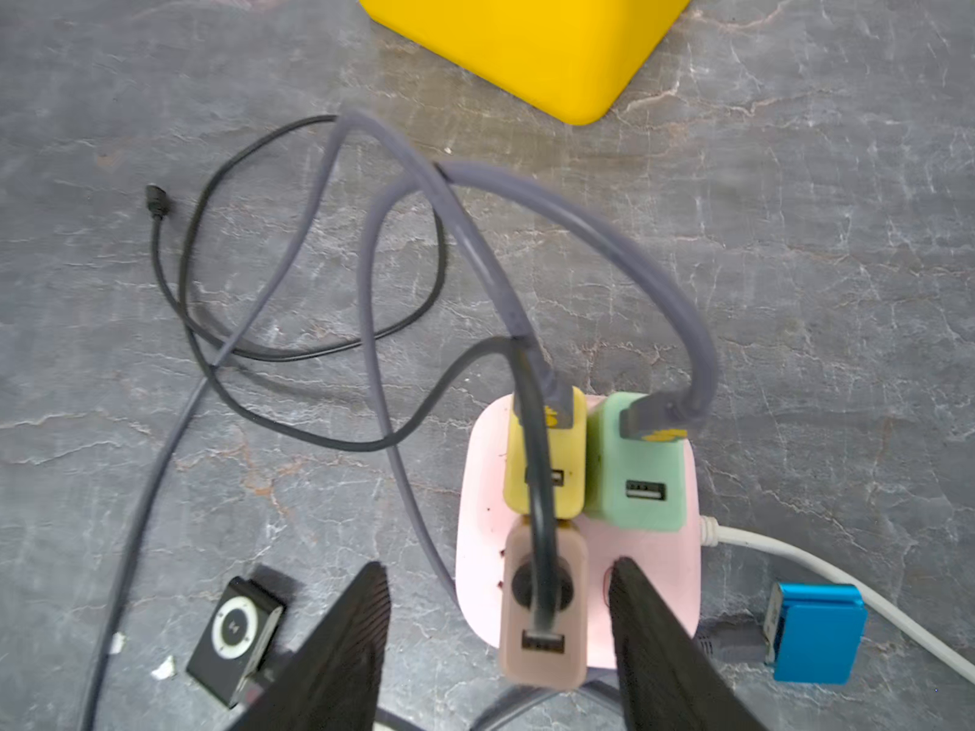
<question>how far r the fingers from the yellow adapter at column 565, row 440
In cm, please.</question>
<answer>That's about 5.0 cm.</answer>
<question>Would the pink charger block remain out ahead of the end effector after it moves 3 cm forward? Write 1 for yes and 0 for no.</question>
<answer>1</answer>
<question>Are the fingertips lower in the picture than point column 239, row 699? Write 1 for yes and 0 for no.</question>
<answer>0.</answer>
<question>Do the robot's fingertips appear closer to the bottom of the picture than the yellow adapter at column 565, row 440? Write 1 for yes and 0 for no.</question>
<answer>1.</answer>
